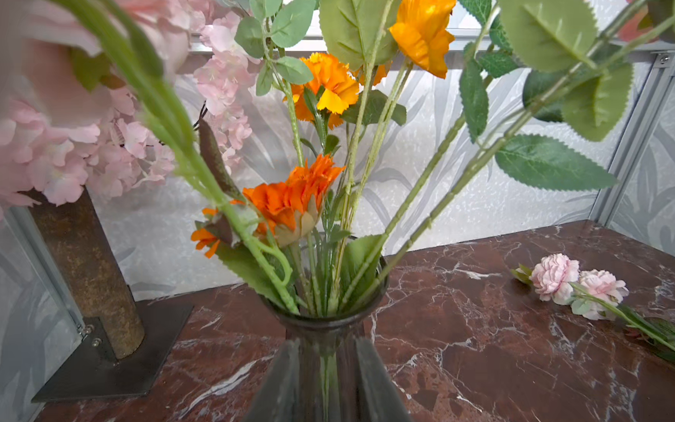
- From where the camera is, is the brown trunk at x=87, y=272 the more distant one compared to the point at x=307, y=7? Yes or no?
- yes
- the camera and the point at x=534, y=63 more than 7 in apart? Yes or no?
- no
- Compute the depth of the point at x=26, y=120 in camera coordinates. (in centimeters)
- About 18.3 cm.
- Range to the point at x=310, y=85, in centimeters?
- 22.8 cm from the camera.
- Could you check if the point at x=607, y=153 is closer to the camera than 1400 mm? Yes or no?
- yes
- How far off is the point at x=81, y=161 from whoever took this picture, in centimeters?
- Somewhere near 21.9 cm.
